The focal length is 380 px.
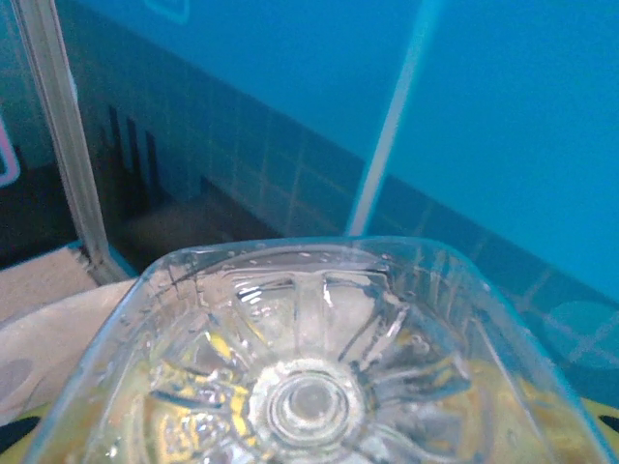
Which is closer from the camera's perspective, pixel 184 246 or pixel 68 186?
pixel 184 246

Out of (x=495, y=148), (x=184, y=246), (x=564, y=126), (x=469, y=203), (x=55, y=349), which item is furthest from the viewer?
(x=184, y=246)

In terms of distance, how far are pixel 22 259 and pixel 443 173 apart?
719 mm

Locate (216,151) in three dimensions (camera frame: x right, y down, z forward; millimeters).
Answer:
(-91, -81, 364)

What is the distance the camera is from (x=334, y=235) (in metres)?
0.303

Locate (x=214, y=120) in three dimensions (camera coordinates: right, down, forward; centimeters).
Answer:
(-8.9, -10.6, 34.6)

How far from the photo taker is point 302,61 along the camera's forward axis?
254mm

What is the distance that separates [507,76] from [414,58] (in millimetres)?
50

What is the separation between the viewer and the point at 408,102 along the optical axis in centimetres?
21.8

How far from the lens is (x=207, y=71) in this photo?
324 millimetres

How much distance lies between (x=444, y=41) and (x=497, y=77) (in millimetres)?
33

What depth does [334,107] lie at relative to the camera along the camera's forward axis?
0.253m

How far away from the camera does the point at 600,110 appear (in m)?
0.163

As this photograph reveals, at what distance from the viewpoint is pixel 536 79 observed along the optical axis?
0.568 feet

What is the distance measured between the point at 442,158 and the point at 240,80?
17.5 centimetres

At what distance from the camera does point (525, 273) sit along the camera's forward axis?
0.214 meters

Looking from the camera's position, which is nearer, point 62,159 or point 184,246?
point 184,246
